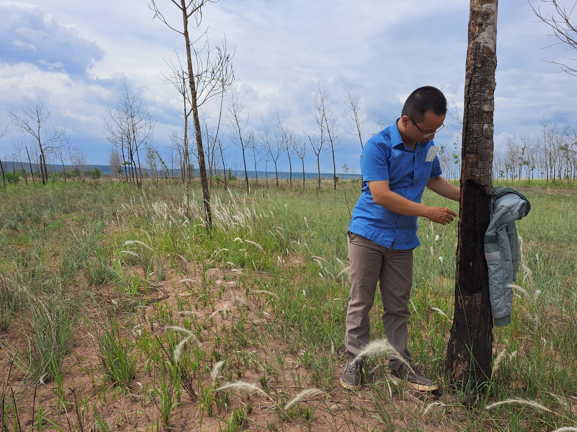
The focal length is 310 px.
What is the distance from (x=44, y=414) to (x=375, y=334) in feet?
7.52

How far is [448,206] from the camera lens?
435 inches

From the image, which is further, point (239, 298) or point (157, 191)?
point (157, 191)

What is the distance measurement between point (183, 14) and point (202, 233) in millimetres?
4107

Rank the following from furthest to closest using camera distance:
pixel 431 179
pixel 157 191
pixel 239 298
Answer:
1. pixel 157 191
2. pixel 431 179
3. pixel 239 298

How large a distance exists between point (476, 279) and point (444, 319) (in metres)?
1.14

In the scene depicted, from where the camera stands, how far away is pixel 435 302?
9.93 feet

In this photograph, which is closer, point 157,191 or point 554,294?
point 554,294

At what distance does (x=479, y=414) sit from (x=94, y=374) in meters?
2.51

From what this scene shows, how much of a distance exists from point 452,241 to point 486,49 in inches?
157

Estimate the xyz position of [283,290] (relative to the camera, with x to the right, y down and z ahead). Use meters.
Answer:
(-0.05, 0.74, 3.11)

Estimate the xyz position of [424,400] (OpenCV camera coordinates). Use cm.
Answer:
(77, 105, 178)

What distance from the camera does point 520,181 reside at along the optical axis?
39.8 metres

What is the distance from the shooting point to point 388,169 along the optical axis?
1918 millimetres

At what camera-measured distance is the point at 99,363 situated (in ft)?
7.62

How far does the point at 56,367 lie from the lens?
213cm

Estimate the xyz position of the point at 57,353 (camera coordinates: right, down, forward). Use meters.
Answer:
(-1.71, 1.02, 2.32)

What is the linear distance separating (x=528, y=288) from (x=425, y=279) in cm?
98

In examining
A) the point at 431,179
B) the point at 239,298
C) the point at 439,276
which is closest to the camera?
the point at 239,298

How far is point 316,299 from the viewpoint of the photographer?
10.1ft

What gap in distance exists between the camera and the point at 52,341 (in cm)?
239

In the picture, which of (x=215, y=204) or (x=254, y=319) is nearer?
(x=254, y=319)

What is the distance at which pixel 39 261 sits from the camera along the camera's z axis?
4.25m
